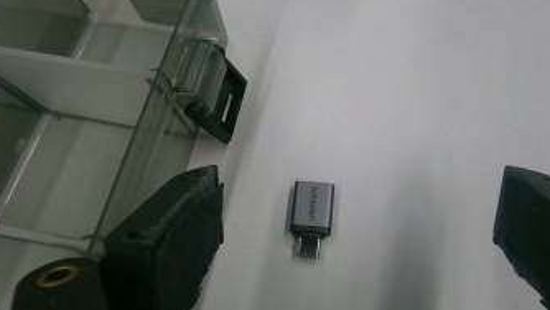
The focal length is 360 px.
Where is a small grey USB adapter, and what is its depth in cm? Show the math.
Location: (313, 193)
Edges: (308, 255), (315, 182)
Size in the image = sqrt((315 - 308)^2 + (255 - 182)^2) = 73 px
Actual size: about 2.6 cm
Depth = focal length * actual size / size in the image = 360 * 2.6 / 73 = 12.8 cm
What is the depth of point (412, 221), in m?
0.134
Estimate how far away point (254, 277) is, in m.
0.126
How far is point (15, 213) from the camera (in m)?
0.129
